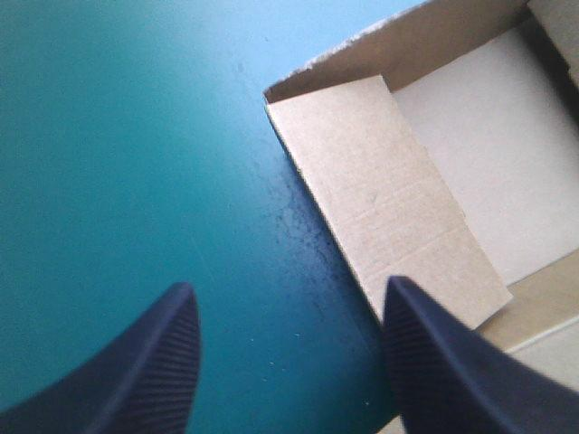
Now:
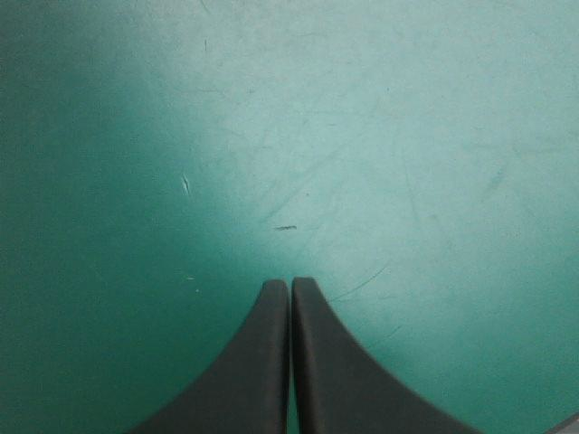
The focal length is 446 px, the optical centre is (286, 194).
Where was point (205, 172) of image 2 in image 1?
out of view
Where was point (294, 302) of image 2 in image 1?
on the gripper
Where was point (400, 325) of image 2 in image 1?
out of view
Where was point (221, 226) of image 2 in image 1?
out of view
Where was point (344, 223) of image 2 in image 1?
out of view
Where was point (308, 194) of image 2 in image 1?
out of view
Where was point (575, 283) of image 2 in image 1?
out of view
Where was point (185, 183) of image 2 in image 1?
out of view
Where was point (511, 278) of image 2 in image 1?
out of view
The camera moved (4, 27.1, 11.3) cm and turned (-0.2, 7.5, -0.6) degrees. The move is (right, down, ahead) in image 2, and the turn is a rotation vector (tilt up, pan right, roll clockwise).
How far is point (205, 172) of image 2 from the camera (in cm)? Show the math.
In image 1: out of view, so can't triangulate
Depth by eye ≈ 20.5 cm
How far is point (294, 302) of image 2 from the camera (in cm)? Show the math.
In image 1: it moves with the camera, so can't triangulate
Depth by eye ≈ 10.1 cm
